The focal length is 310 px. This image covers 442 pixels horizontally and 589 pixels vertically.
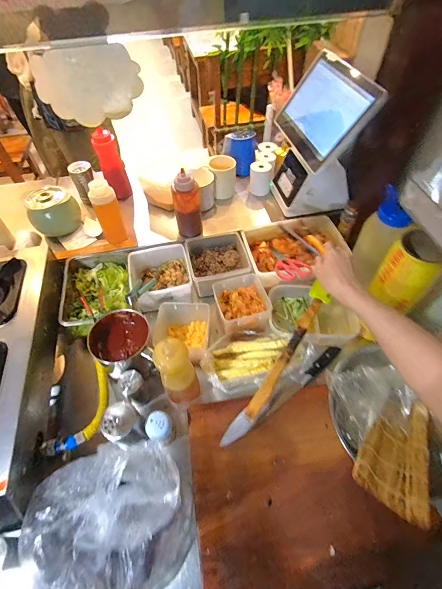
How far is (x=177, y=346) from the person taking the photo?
1.742 feet

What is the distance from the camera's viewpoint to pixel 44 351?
639 mm

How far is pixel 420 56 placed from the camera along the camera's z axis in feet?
2.04

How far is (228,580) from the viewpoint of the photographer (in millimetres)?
464

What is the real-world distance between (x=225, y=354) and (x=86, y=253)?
452mm

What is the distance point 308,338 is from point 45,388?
21.72 inches

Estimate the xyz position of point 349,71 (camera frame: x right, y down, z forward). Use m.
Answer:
(0.284, -0.493, 0.680)

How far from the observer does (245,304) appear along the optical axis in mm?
722

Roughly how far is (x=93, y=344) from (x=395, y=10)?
92.6 centimetres

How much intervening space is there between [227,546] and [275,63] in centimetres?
223.1

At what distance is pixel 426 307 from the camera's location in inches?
23.03

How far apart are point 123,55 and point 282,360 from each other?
0.66 meters

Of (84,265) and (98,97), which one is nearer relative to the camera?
(98,97)

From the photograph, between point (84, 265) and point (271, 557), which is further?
point (84, 265)

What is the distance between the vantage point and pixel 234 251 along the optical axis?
857 millimetres

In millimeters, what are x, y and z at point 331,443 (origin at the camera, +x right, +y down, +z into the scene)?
(205, 277, 570)

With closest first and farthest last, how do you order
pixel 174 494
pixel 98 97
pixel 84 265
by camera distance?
1. pixel 174 494
2. pixel 98 97
3. pixel 84 265

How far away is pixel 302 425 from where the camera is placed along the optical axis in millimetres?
592

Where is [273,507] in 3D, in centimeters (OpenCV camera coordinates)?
(8.9, 36.2, 52.1)

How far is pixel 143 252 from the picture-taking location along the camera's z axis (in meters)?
0.81

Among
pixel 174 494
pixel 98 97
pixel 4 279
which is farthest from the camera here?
pixel 4 279

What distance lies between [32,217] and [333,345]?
809 millimetres

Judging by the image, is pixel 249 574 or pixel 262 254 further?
pixel 262 254
